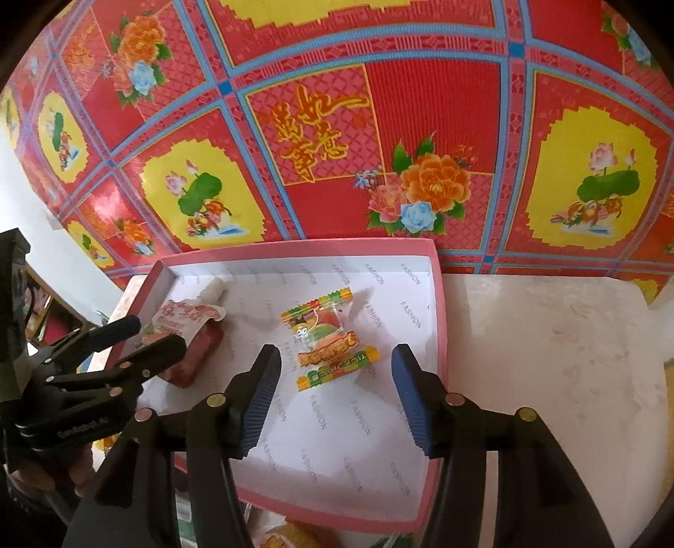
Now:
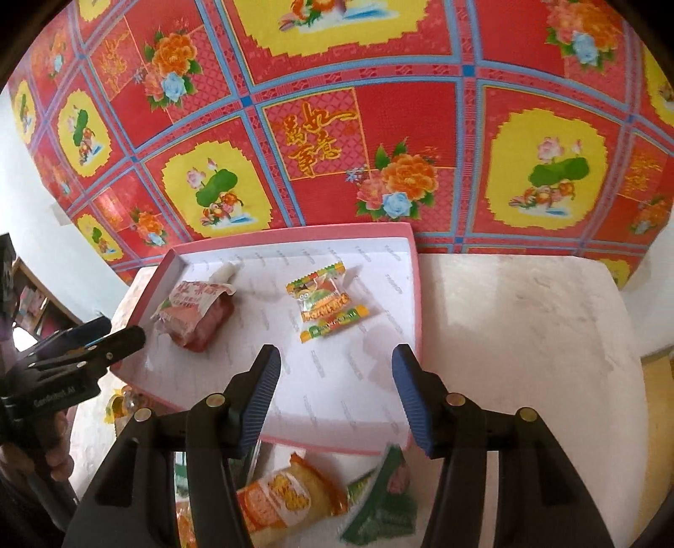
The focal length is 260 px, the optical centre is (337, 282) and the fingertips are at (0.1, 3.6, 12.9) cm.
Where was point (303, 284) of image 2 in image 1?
[301, 315]
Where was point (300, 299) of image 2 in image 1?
[297, 336]
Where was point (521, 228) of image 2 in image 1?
[560, 247]
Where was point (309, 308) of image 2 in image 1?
[308, 349]
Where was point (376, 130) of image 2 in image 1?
[395, 121]
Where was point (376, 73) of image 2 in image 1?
[395, 46]
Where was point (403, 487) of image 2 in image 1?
out of view
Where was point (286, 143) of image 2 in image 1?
[277, 139]
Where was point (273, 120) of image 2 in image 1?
[259, 110]
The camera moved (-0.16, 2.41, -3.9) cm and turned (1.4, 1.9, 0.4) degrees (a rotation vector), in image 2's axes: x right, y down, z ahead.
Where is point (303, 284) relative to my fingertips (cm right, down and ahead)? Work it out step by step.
In image 1: (301, 315)
Lens distortion: small
Corrected for the turn = (301, 315) rotated by (-1.4, -1.9, -0.4) degrees = (292, 322)
Disparity in y = 322 - 284 = 38 px
Pixels from centre = 322 - 282 = 40 px
Depth = (focal length × move down - pixels from centre × move ahead) / disparity = (260 × 2.41 - 40 × (-3.9)) / 38 = (626.6 - (-156)) / 38 = 782.6 / 38 = 20.6 cm
Right of the camera = (x - centre x) × depth / focal length = (303 - 337) × 20.6 / 260 = -2.7 cm
Down from the camera = (y - centre y) × depth / focal length = (284 - 282) × 20.6 / 260 = 0.2 cm
Offset = (right, down, depth) - fingertips = (-2.7, 0.2, 20.6) - (0.1, 3.6, 12.9) = (-2.8, -3.4, 7.7) cm
Would closing now pinch that exact spot? no
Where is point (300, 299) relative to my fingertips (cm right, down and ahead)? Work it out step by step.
In image 1: (297, 336)
Lens distortion: small
Corrected for the turn = (297, 336) rotated by (-1.4, -1.9, -0.4) degrees = (288, 343)
Disparity in y = 343 - 299 = 44 px
Pixels from centre = 343 - 282 = 61 px
Depth = (focal length × move down - pixels from centre × move ahead) / disparity = (260 × 2.41 - 61 × (-3.9)) / 44 = (626.6 - (-237.9)) / 44 = 864.5 / 44 = 19.6 cm
Right of the camera = (x - centre x) × depth / focal length = (300 - 337) × 19.6 / 260 = -2.8 cm
Down from the camera = (y - centre y) × depth / focal length = (299 - 282) × 19.6 / 260 = 1.3 cm
Offset = (right, down, depth) - fingertips = (-2.8, 1.3, 19.6) - (0.1, 3.6, 12.9) = (-2.9, -2.3, 6.7) cm
Would closing now pinch that exact spot? no
